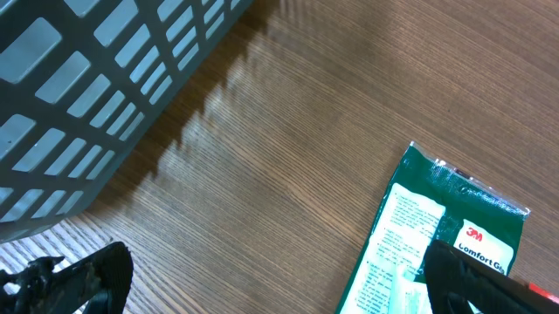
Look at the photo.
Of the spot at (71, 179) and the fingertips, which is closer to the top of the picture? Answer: The spot at (71, 179).
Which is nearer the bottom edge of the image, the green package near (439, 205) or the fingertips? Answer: The fingertips.
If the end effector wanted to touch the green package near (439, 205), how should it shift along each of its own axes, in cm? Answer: Right: 15.0 cm / down: 8.5 cm / forward: 14.7 cm.
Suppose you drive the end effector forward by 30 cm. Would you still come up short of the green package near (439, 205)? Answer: No.
